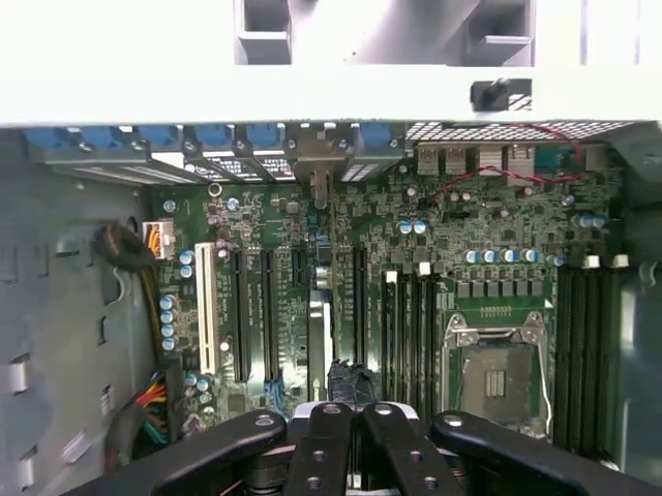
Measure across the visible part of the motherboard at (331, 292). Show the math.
True span ≈ 27.4 cm
Opposite edges: (160, 292), (558, 292)
Apparent span = 558 - 160 = 398 px
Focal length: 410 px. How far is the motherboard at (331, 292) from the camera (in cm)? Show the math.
Distance = focal length × true span / apparent span = 410 × 27.4 / 398 = 28.2 cm
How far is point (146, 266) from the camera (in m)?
0.225
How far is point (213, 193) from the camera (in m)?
0.270
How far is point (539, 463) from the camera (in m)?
0.083
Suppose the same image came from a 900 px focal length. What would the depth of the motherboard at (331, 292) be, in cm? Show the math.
Distance = focal length × true span / apparent span = 900 × 27.4 / 398 = 62.0 cm
